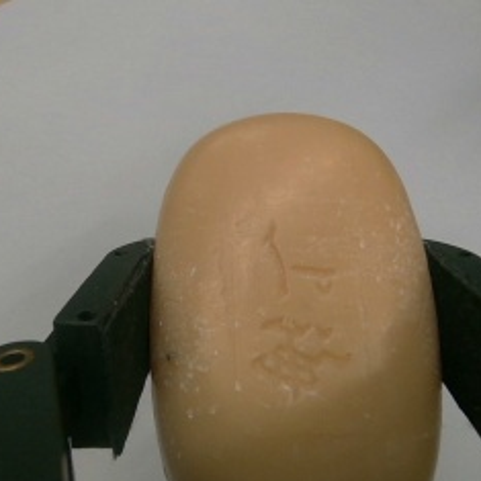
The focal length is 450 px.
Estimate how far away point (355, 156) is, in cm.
8.6
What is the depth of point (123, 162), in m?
0.243
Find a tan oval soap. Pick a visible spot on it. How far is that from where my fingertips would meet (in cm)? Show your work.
Where the fingertips would meet: pixel (277, 275), depth ≈ 11.4 cm
Tan oval soap: pixel (297, 379), depth ≈ 7.1 cm
Forward = object depth - fingertip depth = 7.1 - 11.4 = -4.3 cm
Right of the fingertips ≈ 0.0 cm
Down from the fingertips ≈ 1.4 cm
Total distance = √(forward² + right² + down²) = √((-4.3)² + 0.0² + 1.4²) = 4.5 cm
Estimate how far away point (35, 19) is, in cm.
31.1
